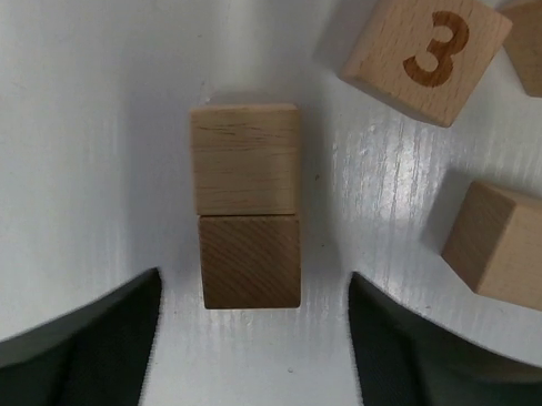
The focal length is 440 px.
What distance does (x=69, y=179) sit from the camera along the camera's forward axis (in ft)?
0.498

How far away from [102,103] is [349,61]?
0.080 meters

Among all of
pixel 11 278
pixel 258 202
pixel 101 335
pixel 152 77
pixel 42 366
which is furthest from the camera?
pixel 11 278

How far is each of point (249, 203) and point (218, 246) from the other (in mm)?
16

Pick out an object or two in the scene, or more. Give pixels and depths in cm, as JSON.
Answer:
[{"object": "plain block", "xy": [247, 161], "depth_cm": 11.9}, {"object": "plain cube", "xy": [524, 249], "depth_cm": 12.4}]

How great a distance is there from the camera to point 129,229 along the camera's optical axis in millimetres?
156

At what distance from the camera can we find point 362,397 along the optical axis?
0.393 ft

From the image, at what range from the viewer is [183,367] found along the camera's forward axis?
0.171m

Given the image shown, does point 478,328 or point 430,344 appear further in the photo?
point 478,328

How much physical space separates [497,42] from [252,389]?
0.148m

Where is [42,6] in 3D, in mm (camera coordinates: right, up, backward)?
(-71, 61, -137)

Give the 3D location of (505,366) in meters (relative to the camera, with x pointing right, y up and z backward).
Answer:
(0.039, -0.027, -0.070)

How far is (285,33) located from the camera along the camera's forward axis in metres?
0.138

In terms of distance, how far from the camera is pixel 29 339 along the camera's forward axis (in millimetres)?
85

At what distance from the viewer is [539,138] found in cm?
14.5

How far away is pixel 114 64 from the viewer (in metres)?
0.141

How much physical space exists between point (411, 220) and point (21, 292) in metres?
0.149

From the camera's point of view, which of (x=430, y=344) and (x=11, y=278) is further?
(x=11, y=278)
